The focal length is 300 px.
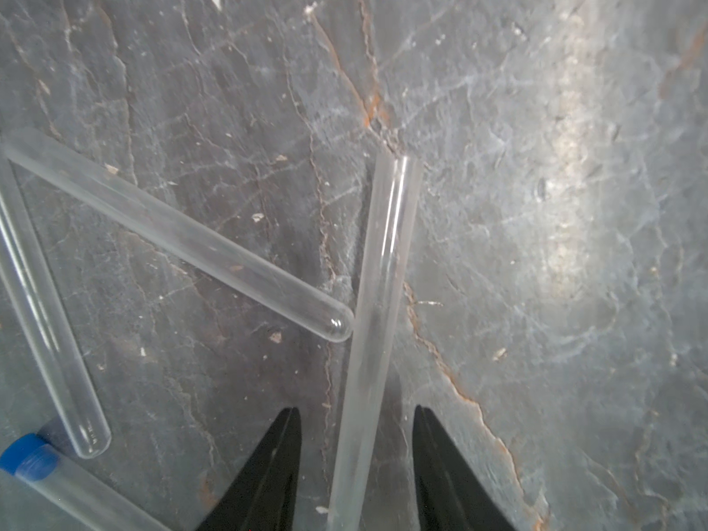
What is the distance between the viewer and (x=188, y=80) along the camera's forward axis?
11.0 centimetres

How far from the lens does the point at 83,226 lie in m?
0.132

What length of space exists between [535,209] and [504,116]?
30mm

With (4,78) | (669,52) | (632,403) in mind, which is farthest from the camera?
(4,78)

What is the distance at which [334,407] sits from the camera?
12.5cm

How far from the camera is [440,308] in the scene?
109 mm

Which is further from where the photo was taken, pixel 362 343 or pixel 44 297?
pixel 44 297

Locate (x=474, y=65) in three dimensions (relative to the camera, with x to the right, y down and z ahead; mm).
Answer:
(38, -59, 92)

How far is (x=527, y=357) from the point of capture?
4.18 inches

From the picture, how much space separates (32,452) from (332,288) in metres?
0.177

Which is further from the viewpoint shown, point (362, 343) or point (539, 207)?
point (362, 343)

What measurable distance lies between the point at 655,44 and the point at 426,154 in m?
0.067

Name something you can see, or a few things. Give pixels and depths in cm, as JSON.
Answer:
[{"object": "table", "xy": [569, 229], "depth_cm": 9.6}, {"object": "blue stopper", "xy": [23, 453], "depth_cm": 15.2}]

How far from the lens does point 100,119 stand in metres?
0.120

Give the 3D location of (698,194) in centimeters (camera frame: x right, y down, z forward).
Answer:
(10.3, -2.0, 8.7)

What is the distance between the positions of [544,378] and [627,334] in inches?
1.15

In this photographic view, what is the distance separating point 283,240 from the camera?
0.115 m

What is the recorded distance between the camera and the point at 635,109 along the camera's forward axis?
0.086 m
